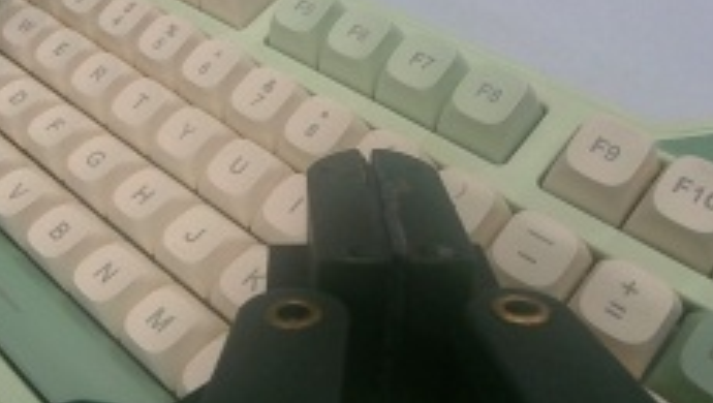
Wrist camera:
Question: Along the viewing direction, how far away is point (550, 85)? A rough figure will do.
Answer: 16 centimeters

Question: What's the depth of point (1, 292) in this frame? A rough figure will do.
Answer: 15 centimeters

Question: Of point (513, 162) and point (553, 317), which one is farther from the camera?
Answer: Point (513, 162)

